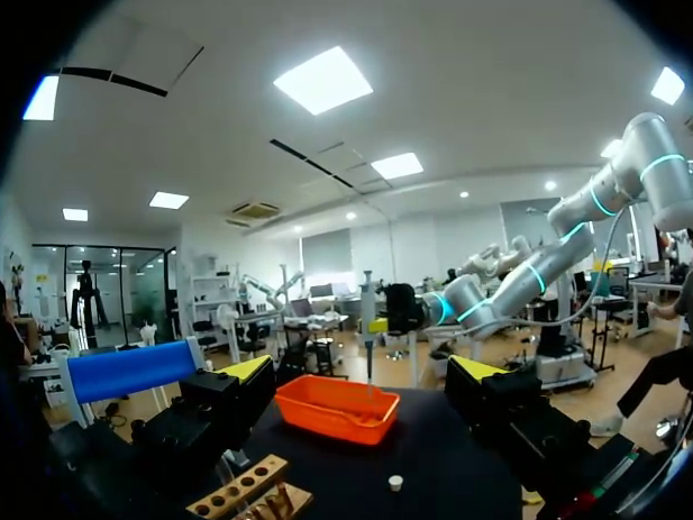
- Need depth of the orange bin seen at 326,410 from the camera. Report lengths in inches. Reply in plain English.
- Seen from the camera, the orange bin seen at 326,410 lies at a depth of 16.6 inches.
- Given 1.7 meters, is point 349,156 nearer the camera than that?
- nope
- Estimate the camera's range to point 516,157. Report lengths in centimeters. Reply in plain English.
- From where the picture was taken, point 516,157 is about 257.8 centimeters away.
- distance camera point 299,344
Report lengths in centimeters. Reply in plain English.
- Point 299,344 is at a depth of 115.0 centimeters.
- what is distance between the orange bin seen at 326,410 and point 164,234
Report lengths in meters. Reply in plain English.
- Measured in 3D, the distance from the orange bin seen at 326,410 to point 164,234 is 6.102 meters.
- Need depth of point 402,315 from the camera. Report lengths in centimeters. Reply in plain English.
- The distance from the camera to point 402,315 is 51.9 centimeters.
